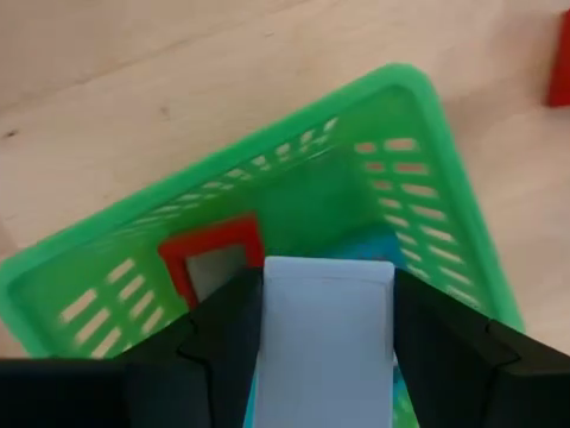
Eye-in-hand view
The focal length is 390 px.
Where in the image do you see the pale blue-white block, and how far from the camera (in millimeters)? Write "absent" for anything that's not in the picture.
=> (327, 333), 91 mm
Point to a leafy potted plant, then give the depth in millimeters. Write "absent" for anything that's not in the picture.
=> absent
